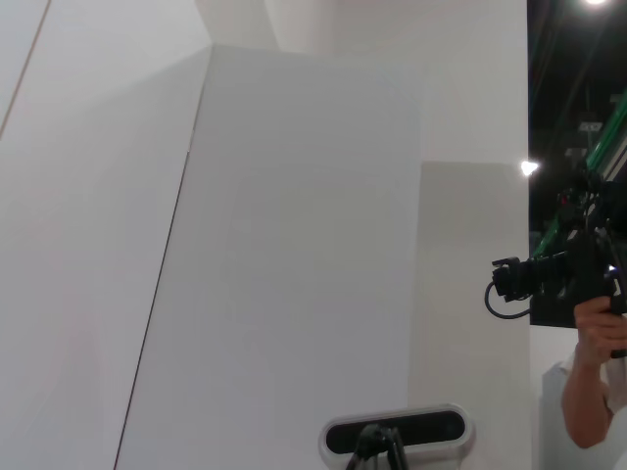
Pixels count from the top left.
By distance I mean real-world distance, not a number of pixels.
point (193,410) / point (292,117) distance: 0.51 meters
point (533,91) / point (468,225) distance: 2.61 meters
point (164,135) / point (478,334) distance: 1.18 meters
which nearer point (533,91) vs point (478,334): Point (478,334)
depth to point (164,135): 0.91 meters
